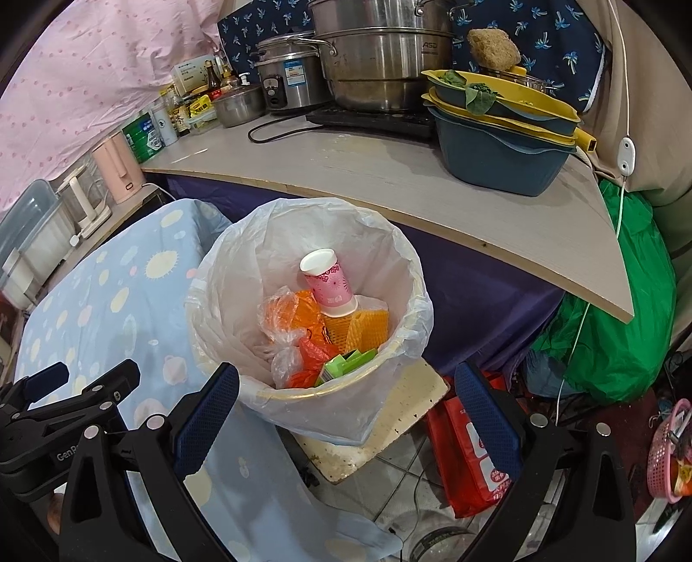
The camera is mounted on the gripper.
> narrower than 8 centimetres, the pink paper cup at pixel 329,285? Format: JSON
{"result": true}
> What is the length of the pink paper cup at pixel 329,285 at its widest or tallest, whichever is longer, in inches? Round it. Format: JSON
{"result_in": 3}
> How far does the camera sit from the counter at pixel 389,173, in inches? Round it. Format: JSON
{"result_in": 14}
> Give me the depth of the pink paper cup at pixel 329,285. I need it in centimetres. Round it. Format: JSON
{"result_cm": 36}
